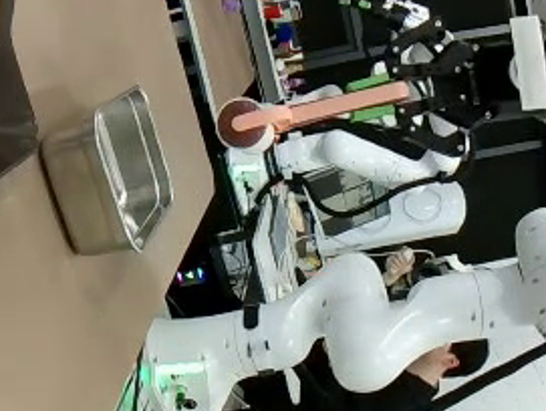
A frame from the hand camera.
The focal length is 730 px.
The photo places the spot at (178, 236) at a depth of 0.94 m.
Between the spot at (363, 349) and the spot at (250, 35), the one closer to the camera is the spot at (363, 349).
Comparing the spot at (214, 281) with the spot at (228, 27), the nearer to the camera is the spot at (228, 27).
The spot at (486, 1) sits 4.59 m from the camera.
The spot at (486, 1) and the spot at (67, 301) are 4.55 m apart.
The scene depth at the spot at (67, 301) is 0.57 m.
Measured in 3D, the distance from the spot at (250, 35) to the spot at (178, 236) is 2.50 m.
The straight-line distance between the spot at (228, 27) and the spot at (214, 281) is 1.08 m.
